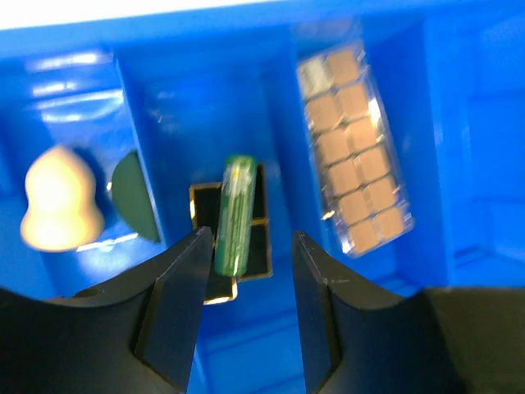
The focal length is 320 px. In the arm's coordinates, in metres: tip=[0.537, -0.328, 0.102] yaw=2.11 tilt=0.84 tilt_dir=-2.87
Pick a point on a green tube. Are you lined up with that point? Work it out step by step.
Green tube: pixel (238, 192)
Going straight down, the gripper lands at: (232, 222)
Offset right in the image ≈ 0.004 m
Offset up in the image ≈ 0.018 m
Image right, in the arm's axes = (cos(yaw), sin(yaw)) = (cos(2.11), sin(2.11)) = (-0.513, 0.858)
Image up, in the arm's axes = (-sin(yaw), cos(yaw)) = (-0.858, -0.513)
Move = offset right * image right + offset up * image up = 0.004 * (-0.513, 0.858) + 0.018 * (-0.858, -0.513) = (-0.017, -0.006) m
Goal = tip + move = (0.537, -0.328) + (-0.017, -0.006) = (0.520, -0.334) m
Length of the move = sqrt((-0.017)^2 + (-0.006)^2) = 0.018 m
Lined up (within 0.02 m)? 0.018 < 0.02, so yes
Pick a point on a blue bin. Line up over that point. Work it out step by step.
Blue bin: pixel (190, 89)
Going straight down, the gripper lands at: (232, 222)
Offset right in the image ≈ -0.022 m
Offset up in the image ≈ 0.081 m
Image right, in the arm's axes = (cos(yaw), sin(yaw)) = (cos(2.11), sin(2.11)) = (-0.513, 0.858)
Image up, in the arm's axes = (-sin(yaw), cos(yaw)) = (-0.858, -0.513)
Move = offset right * image right + offset up * image up = -0.022 * (-0.513, 0.858) + 0.081 * (-0.858, -0.513) = (-0.058, -0.060) m
Goal = tip + move = (0.537, -0.328) + (-0.058, -0.060) = (0.479, -0.388) m
Length of the move = sqrt((-0.058)^2 + (-0.060)^2) = 0.083 m
Lined up already (within 0.02 m)? 0.083 >= 0.02, so no
